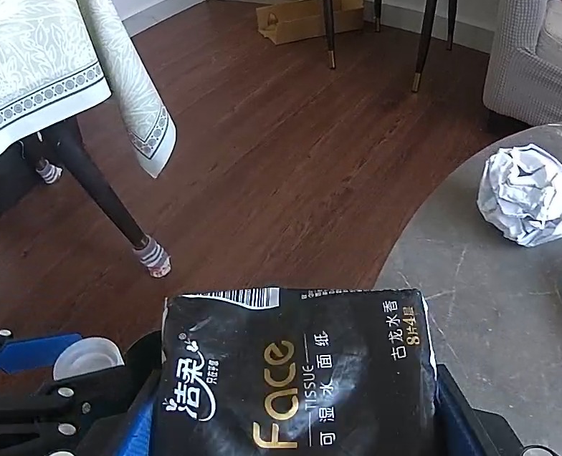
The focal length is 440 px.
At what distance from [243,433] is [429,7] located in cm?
126.9

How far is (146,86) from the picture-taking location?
53.9 centimetres

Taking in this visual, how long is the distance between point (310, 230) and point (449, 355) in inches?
29.83

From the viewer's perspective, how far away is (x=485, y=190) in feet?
0.635

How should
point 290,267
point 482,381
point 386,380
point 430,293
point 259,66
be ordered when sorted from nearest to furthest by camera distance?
point 386,380
point 482,381
point 430,293
point 290,267
point 259,66

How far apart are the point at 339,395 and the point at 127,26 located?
211.9 centimetres

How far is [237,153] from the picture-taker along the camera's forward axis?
1116 mm

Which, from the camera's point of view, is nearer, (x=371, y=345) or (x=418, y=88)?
(x=371, y=345)

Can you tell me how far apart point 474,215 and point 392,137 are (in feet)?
3.129

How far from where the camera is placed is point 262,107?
125.6cm

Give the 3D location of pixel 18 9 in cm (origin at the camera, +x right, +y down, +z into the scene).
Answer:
(-29.0, -24.5, 37.8)

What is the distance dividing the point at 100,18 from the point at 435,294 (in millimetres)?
486

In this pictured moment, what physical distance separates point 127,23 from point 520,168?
2053 mm

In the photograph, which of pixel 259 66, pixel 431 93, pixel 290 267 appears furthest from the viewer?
pixel 259 66

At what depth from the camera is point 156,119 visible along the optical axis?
0.567 meters

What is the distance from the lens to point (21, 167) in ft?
3.452

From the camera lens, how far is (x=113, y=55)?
48.8 centimetres

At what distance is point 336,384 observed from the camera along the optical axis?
9.9 cm

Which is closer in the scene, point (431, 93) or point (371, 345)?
point (371, 345)

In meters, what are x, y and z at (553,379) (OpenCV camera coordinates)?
(0.110, 0.060, 0.145)

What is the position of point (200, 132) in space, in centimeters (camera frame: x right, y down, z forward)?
(-22.6, -27.0, 120.1)

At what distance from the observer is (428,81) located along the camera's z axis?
1.303m
